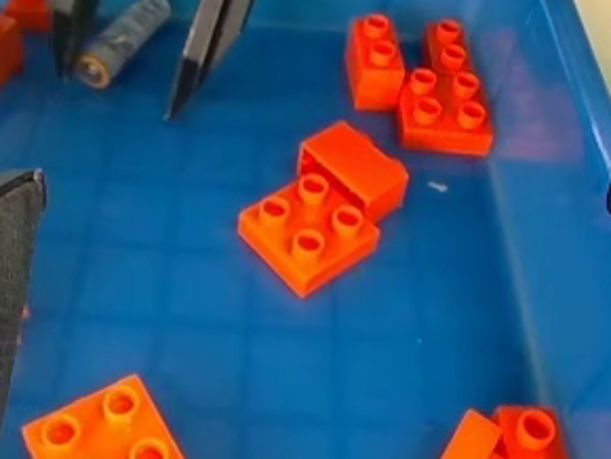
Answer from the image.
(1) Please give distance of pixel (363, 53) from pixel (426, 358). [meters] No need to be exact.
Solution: 0.11 metres
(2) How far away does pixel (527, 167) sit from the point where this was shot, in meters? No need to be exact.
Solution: 0.25 metres
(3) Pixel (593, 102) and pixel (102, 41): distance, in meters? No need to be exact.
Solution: 0.16 metres
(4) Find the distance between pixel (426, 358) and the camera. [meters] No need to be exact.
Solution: 0.24 metres
